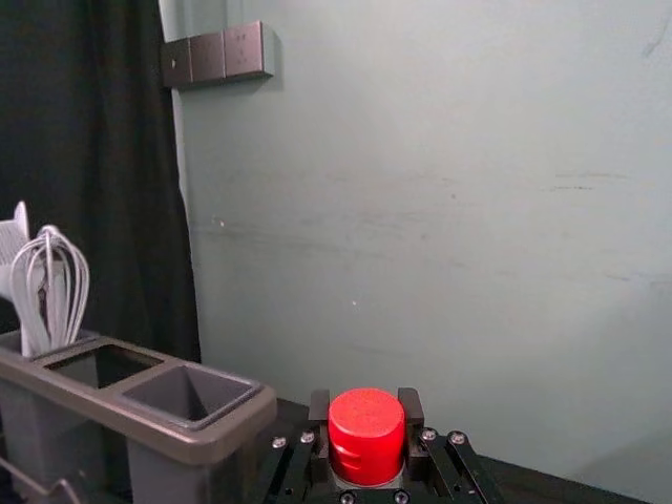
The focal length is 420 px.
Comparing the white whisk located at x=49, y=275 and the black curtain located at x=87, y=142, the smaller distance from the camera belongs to the white whisk.
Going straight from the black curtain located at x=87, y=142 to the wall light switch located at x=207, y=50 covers 298 millimeters.
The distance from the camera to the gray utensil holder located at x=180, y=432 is 191 millimeters.
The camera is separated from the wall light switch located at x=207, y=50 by 799 millimeters.
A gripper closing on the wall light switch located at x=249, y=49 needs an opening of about 94 millimeters.
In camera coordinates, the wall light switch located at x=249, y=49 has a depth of 758 millimeters.
